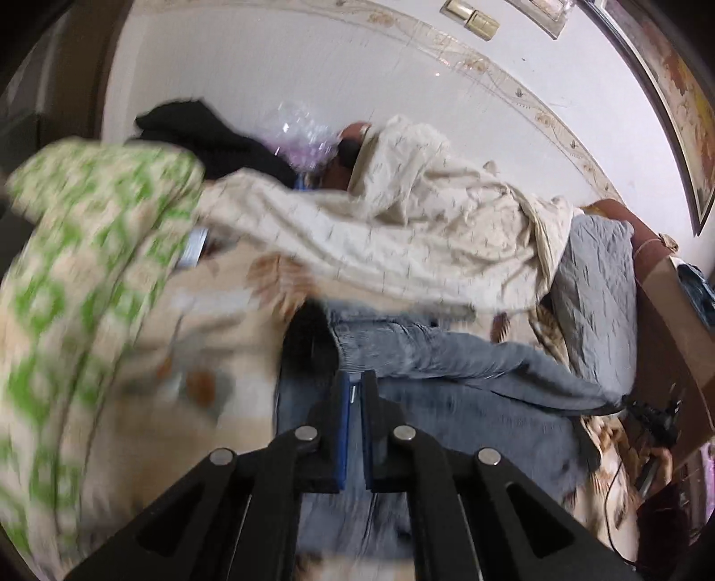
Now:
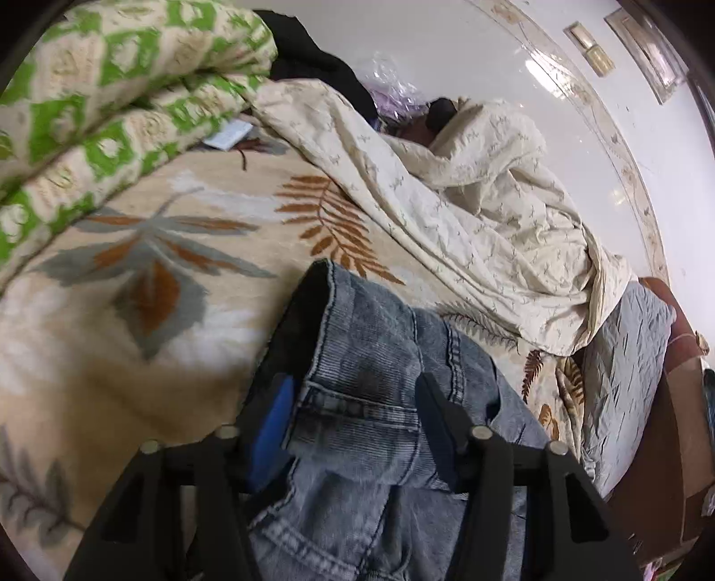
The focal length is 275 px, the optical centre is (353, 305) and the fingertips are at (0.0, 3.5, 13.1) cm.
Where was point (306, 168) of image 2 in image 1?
[257, 255]
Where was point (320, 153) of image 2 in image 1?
[264, 235]
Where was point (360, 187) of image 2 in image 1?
[302, 252]
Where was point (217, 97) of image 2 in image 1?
[174, 227]
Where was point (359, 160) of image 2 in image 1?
[295, 227]
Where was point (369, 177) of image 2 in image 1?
[307, 238]
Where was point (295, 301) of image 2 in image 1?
[284, 357]
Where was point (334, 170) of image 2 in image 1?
[278, 246]
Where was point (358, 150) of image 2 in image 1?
[291, 221]
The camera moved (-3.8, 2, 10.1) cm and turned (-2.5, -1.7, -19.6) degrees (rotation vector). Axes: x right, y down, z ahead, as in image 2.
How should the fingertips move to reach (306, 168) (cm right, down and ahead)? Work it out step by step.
Match in image 1: (257, 255)
Lens distortion: too large to triangulate
Depth ≈ 28.1 cm
Right of the camera ≈ -5.3 cm
Down from the camera ≈ -15.7 cm
From the fingertips = (right, down, depth) − fingertips = (-5.3, -15.7, 28.1) − (0.0, 3.5, 13.1) = (-5.3, -19.2, 15.0) cm
Between the fingers? no
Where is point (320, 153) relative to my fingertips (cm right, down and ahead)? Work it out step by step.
Match in image 1: (264, 235)
Lens distortion: too large to triangulate
Depth ≈ 28.3 cm
Right of the camera ≈ -3.8 cm
Down from the camera ≈ -17.8 cm
From the fingertips = (right, down, depth) − fingertips = (-3.8, -17.8, 28.3) − (0.0, 3.5, 13.1) = (-3.8, -21.3, 15.2) cm
Between the fingers? no
